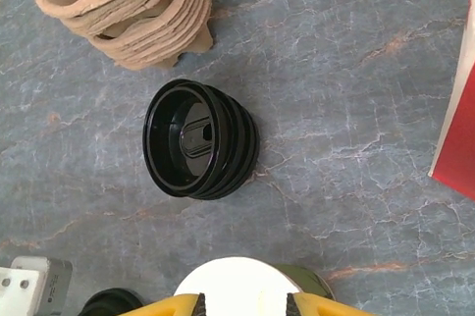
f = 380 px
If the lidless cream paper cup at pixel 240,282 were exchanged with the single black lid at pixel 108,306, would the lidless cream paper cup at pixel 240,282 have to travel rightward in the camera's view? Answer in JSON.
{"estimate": "no"}

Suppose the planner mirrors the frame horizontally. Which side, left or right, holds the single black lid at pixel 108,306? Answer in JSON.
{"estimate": "right"}

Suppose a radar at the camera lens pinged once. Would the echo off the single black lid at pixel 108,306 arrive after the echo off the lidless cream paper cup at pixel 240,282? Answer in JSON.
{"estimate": "yes"}

